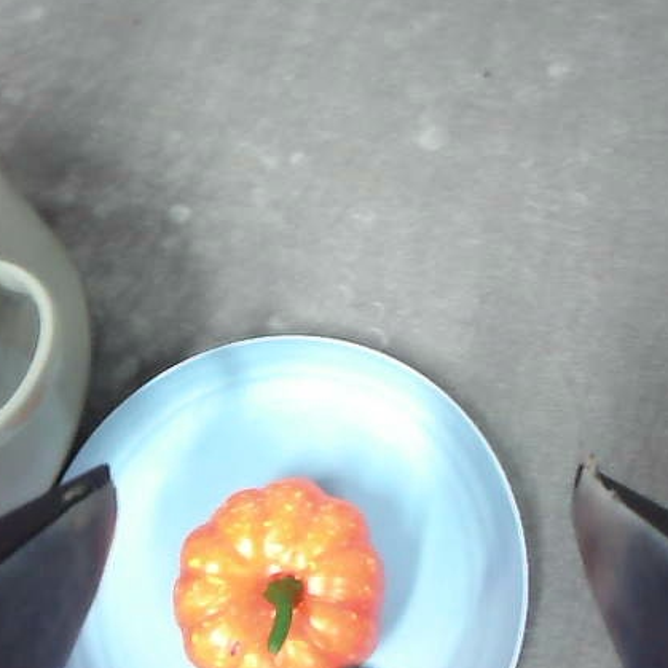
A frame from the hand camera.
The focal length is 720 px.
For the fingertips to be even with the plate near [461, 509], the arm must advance 14.8 centimetres.
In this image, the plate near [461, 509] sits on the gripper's right.
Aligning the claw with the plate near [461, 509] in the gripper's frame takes 5.0 centimetres right and 10.6 centimetres down.
